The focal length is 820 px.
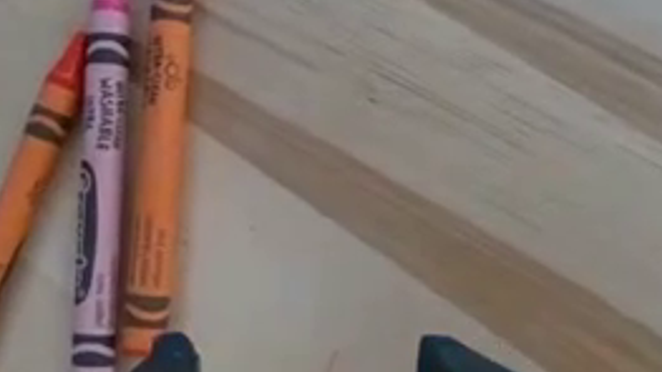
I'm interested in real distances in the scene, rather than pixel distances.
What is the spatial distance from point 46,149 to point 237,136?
0.135 feet

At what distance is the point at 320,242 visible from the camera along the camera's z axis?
15.9cm

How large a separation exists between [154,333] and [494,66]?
0.083 meters

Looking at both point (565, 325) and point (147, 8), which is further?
point (147, 8)

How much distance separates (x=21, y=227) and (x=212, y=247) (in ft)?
0.137

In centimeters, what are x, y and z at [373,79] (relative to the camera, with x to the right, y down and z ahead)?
(0.8, -2.0, 16.0)

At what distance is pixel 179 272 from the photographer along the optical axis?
0.535ft

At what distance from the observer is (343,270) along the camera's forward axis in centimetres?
15.7

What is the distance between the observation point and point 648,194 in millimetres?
149

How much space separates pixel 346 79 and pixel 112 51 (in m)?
0.048

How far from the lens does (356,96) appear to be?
6.32 inches

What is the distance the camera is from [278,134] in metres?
0.162

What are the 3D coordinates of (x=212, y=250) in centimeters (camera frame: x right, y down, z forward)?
(-2.4, 1.3, 16.2)

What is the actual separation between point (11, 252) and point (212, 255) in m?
0.044

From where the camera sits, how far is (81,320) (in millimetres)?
160

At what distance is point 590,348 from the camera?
0.486ft

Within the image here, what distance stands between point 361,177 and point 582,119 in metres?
0.041

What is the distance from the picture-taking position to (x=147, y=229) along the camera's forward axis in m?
0.160

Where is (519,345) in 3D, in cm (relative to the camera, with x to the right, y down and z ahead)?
(3.4, 2.9, 15.0)
